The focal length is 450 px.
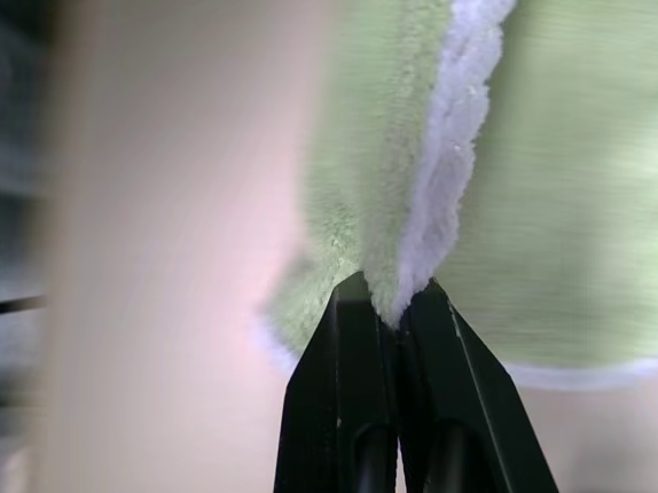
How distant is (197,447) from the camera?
13.1 cm

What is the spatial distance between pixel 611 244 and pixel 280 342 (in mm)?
109

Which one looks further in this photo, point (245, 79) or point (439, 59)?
point (245, 79)

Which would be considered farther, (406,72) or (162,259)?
(162,259)

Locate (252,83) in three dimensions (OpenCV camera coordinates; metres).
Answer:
(-0.022, -0.048, 0.136)

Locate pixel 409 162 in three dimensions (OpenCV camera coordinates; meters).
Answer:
(0.013, -0.013, 0.073)

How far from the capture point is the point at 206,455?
13.1 centimetres

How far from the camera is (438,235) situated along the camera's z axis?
0.076m

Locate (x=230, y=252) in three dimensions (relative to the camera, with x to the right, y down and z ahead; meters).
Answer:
(-0.028, 0.002, 0.133)

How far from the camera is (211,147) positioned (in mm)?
134

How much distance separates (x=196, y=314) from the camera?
13.2cm

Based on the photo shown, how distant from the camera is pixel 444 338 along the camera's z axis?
68 mm

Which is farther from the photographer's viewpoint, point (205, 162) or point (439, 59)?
point (205, 162)

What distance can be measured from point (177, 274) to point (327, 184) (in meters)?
0.051

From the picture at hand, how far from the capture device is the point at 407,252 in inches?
2.94

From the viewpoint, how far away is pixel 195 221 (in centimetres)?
13.3

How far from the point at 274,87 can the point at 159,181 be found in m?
0.044

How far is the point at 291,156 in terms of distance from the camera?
0.135 meters

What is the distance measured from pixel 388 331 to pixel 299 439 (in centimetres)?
2.2

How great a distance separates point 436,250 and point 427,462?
0.033 m
